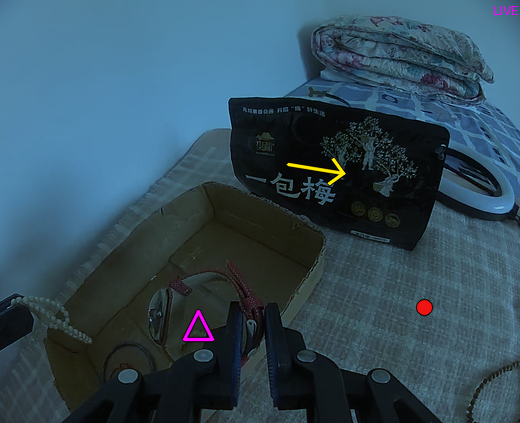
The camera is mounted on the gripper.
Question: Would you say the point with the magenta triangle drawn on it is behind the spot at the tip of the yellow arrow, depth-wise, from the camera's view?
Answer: no

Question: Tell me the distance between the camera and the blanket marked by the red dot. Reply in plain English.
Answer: The camera is 0.186 m from the blanket marked by the red dot.

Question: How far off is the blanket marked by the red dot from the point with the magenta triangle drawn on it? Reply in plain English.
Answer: Roughly 0.224 m in a straight line.

